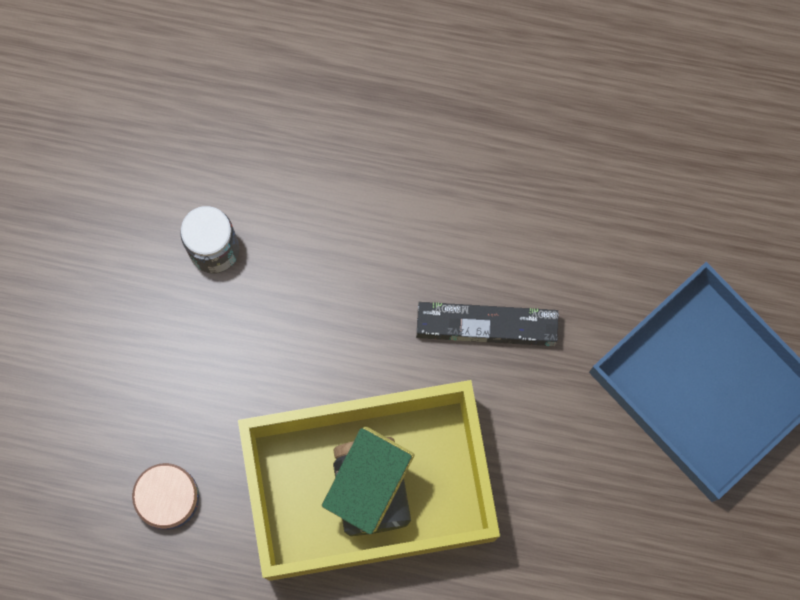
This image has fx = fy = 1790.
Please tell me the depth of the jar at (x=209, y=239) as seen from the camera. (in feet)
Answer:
Around 8 feet
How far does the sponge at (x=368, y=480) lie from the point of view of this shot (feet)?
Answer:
Around 7 feet
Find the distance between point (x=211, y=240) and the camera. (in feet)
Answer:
Around 8 feet
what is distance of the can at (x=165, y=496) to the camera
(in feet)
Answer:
Around 8 feet
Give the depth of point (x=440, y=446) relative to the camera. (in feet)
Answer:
Around 8 feet
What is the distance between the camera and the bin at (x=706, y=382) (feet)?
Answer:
Around 8 feet
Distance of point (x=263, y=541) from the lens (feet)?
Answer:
Around 7 feet
